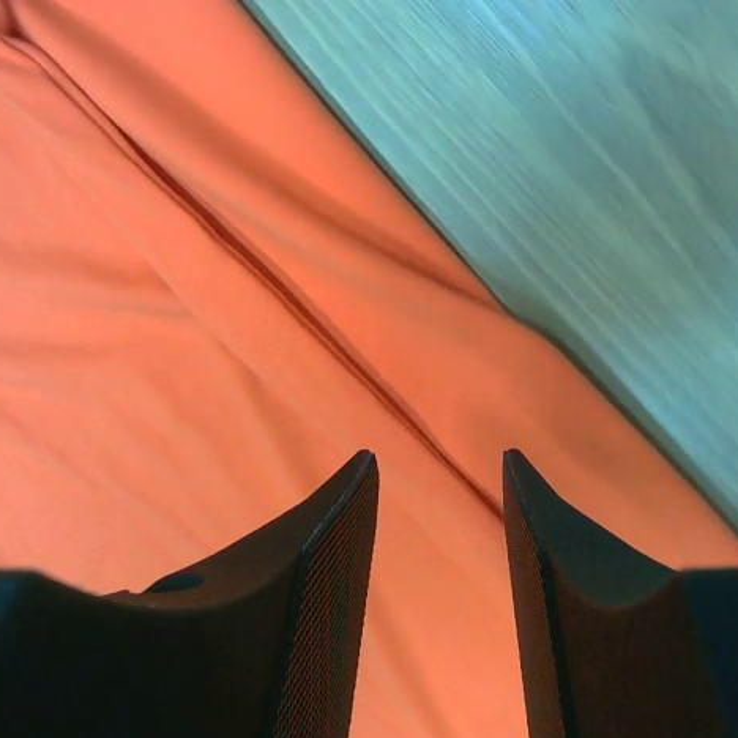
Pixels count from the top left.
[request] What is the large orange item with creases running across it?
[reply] It is a piece of cloth.
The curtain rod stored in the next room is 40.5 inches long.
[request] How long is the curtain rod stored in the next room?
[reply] 40.5 inches
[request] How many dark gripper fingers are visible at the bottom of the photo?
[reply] There are two gripper fingers.
[request] How far to go forward till I'm level with the spot near <190, 316> in cm? Return JSON.
[reply] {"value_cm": 8.3}
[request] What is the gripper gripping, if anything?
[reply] The gripper is not gripping anything; it is open.
[request] Give the horizontal offset in the image from the fingertips to the spot near <190, 316>. In cm, please. Return JSON. Use signs: + is right.
[reply] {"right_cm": -9.3}
